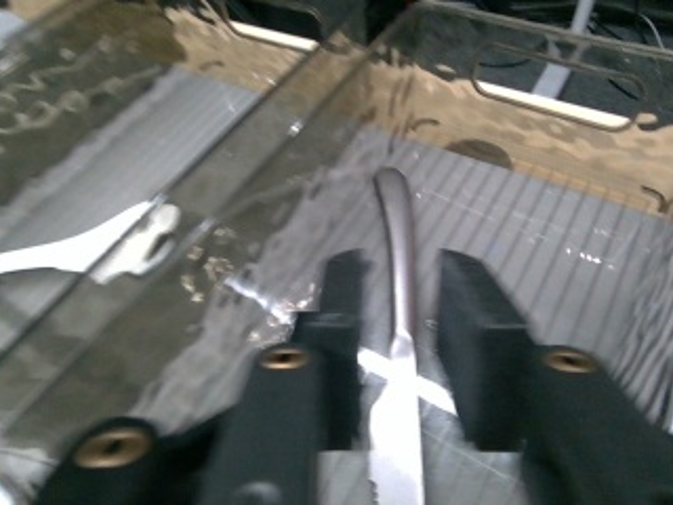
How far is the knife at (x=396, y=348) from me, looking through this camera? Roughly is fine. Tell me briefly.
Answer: Roughly 21cm from the viewpoint.
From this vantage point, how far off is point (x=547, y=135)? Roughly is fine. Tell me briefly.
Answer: Somewhere near 24cm.
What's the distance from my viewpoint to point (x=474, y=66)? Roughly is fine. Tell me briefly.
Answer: Somewhere near 24cm.
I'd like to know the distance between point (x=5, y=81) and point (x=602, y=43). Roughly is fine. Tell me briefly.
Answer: About 32cm apart.
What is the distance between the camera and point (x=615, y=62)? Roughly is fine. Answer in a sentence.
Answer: The depth is 20cm.
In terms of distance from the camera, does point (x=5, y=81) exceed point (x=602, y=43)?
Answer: yes
